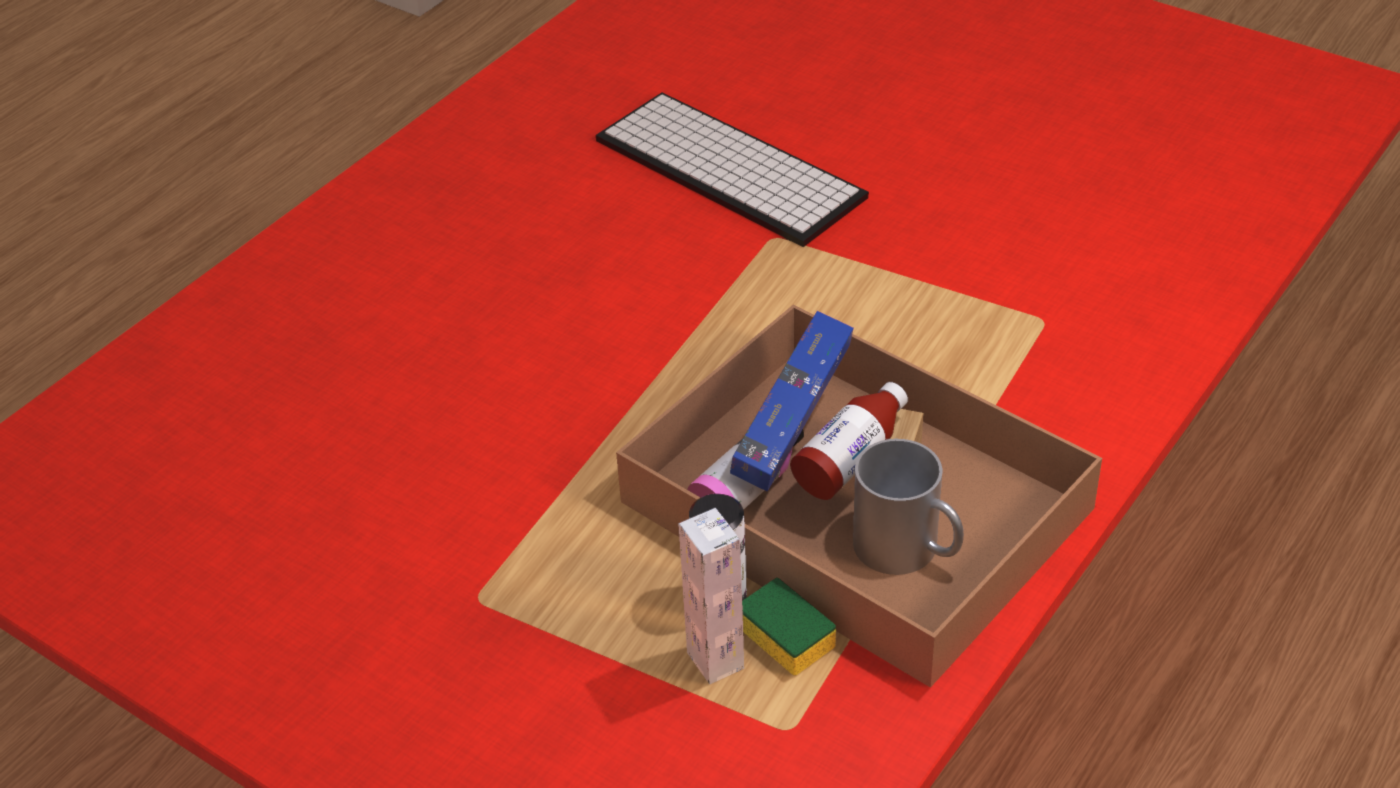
How far off is the surface at (493,470) from whoever took this picture?
a: 1.1m b: 3.6m c: 0.6m d: 2.0m
Answer: d
How far off is the sponge at (787,626) from whoever took this picture?
a: 1.0m b: 1.8m
Answer: b
How far off is the bottle at (846,441) from whoever took this picture?
a: 7.6m b: 1.9m c: 3.8m
Answer: b
